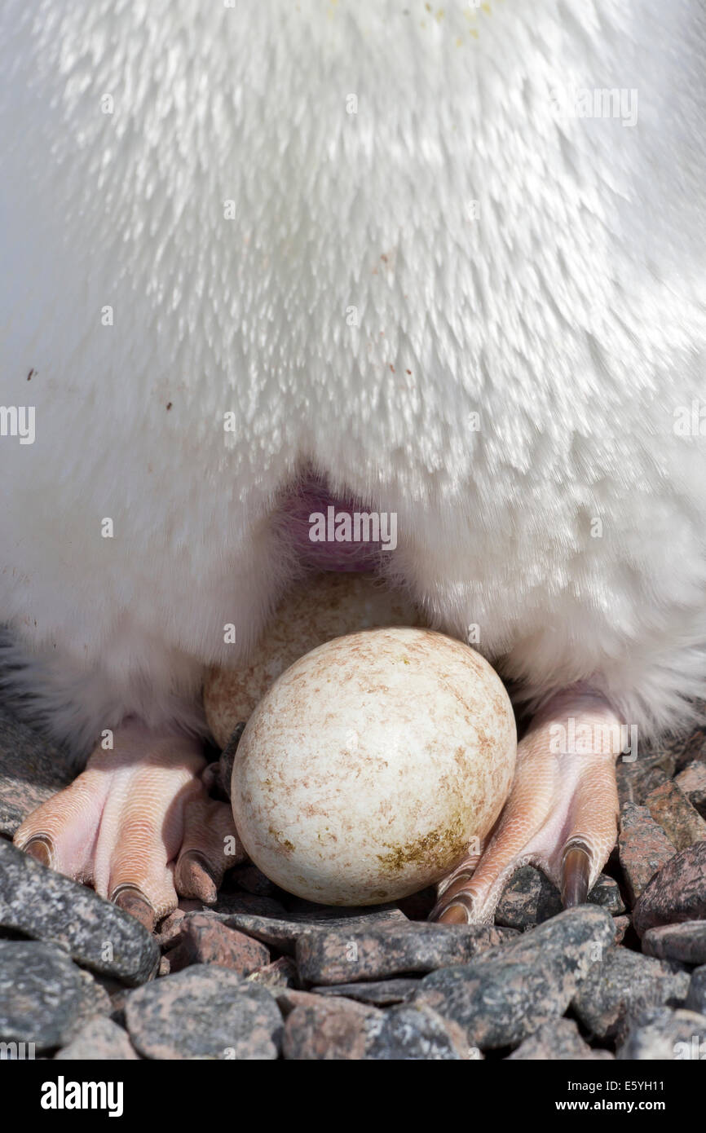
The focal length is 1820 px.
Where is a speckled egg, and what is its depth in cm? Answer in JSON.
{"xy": [374, 764], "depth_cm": 37.8}
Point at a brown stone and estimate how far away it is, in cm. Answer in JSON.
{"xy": [392, 950], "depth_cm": 35.6}
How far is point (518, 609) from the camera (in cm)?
39.8
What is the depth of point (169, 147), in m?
0.350
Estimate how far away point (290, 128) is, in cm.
34.8
